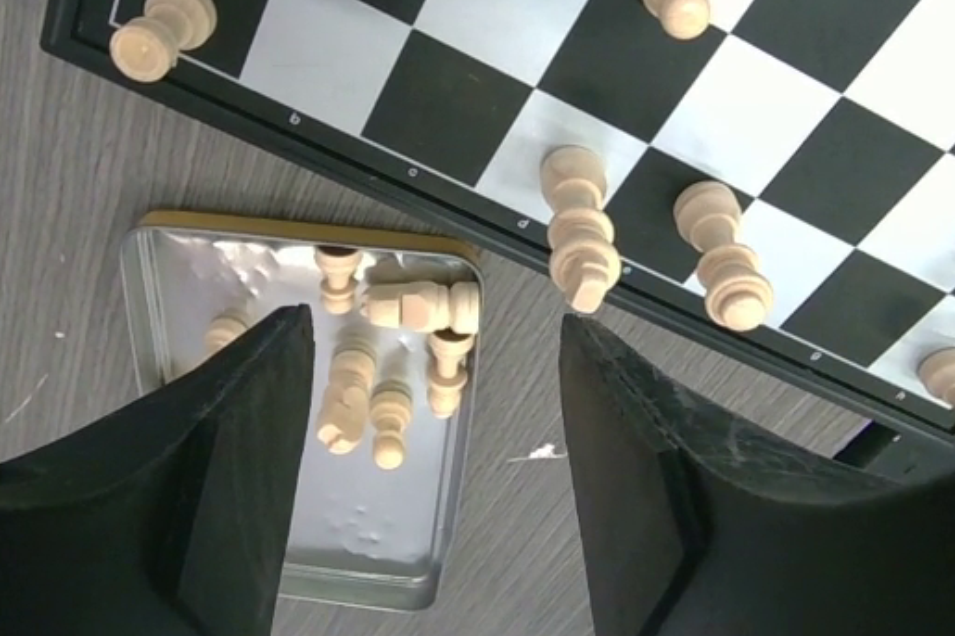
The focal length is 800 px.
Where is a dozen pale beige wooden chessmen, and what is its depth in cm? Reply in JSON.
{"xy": [581, 232], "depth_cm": 19.1}
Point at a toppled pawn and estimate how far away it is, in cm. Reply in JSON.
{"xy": [449, 343], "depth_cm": 26.7}
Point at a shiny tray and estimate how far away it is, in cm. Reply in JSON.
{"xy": [208, 264], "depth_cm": 27.3}
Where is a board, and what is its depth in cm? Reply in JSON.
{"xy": [946, 93], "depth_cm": 20.5}
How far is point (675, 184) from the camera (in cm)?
22.4
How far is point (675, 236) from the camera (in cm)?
23.4
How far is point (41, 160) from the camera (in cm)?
25.7
